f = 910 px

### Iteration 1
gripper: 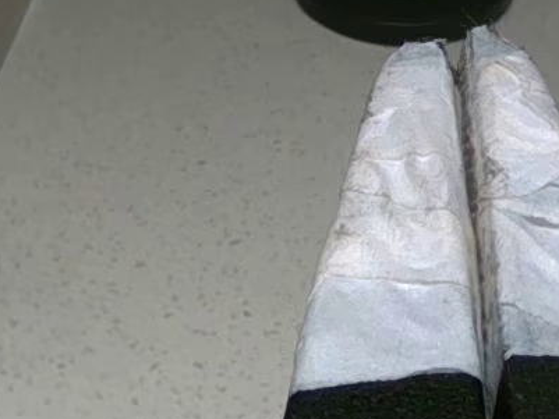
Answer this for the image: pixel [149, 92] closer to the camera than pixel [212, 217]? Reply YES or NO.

NO


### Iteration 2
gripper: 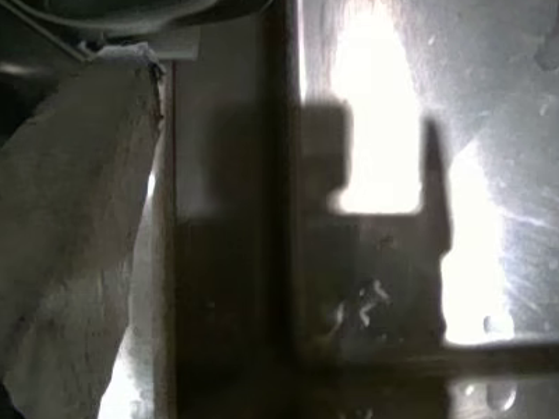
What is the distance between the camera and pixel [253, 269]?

44.1 centimeters or so.

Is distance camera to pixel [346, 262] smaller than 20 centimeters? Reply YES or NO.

NO

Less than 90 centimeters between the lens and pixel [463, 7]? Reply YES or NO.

YES

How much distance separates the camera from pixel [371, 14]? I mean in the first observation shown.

About 53.6 centimeters.

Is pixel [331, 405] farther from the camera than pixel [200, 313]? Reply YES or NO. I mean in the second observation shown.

YES

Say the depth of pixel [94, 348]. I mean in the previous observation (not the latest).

Estimated at 40.2 centimeters.

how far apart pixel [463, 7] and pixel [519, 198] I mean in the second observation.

Estimated: 11.4 centimeters.

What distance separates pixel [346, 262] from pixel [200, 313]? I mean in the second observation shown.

Looks like 19.4 centimeters.

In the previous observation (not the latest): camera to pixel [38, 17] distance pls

57.1 centimeters.

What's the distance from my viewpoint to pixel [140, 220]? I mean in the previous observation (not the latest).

Estimated at 44.9 centimeters.

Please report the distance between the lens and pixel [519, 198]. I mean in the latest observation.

Approximately 49.7 centimeters.

